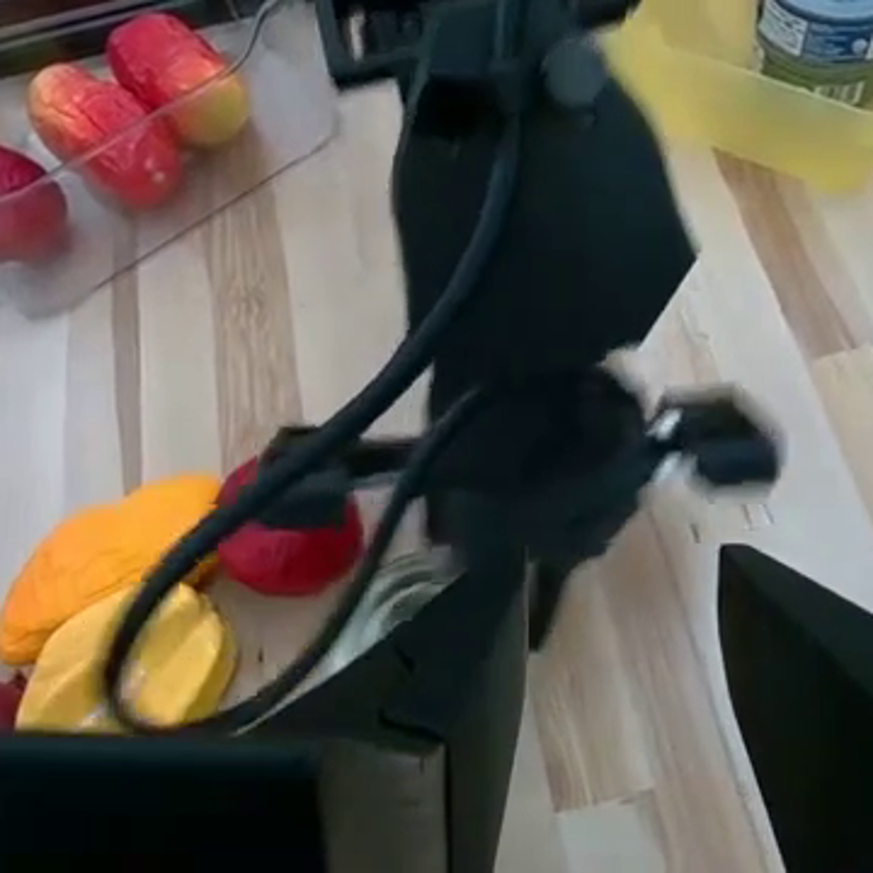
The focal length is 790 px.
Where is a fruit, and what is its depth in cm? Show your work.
Position in the image: (93, 122)
Edge pixels: (35, 80), (175, 188)
Apparent size = √((175 − 35)² + (188 − 80)²) = 177 px
True size ≈ 10.7 cm
Distance = focal length × true size / apparent size = 790 × 10.7 / 177 = 47.8 cm
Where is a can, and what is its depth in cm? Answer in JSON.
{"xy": [830, 40], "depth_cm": 42.7}
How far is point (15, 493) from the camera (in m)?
0.419
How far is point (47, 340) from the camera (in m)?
0.459
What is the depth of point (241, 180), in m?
0.488
